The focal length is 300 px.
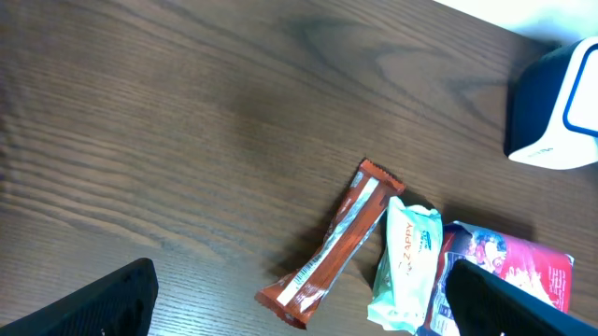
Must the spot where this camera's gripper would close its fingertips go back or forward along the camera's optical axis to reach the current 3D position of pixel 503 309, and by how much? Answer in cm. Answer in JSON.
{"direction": "back", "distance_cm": 2.6}

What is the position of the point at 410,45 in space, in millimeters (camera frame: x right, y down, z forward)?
(128, -144, 352)

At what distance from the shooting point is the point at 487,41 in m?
0.37

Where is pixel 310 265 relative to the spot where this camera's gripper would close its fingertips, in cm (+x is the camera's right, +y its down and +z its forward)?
(0.9, 5.0, 16.5)

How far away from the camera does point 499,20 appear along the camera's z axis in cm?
37.4

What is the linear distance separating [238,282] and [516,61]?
16.52 inches

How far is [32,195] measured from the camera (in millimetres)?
261

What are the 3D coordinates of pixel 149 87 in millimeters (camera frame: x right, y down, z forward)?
(-146, -79, 292)

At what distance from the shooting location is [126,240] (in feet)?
0.89

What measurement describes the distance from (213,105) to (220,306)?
19.2cm

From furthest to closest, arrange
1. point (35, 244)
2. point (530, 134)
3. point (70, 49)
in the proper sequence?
1. point (530, 134)
2. point (70, 49)
3. point (35, 244)

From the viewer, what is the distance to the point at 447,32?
0.36 m

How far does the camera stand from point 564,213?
1.185 ft

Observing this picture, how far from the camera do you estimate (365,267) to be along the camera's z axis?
0.31m

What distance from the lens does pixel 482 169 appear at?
1.142 ft

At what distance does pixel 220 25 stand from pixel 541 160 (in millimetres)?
387

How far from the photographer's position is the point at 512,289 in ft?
0.23

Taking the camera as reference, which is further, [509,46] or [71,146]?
[509,46]

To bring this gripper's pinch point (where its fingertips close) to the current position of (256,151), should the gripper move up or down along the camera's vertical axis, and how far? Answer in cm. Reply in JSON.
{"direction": "up", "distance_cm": 5.1}

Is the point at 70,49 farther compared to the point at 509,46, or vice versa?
the point at 509,46

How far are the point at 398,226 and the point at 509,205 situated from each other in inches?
6.78

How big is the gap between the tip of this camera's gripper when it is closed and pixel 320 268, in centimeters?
17.2

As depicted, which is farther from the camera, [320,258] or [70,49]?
[70,49]

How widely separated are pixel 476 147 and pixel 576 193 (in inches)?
5.75

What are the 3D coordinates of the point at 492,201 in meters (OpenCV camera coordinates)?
(0.220, 0.037, 0.345)

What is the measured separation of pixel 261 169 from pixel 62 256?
0.616 feet

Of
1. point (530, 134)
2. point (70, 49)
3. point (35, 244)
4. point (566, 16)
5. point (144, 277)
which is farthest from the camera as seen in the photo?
point (566, 16)
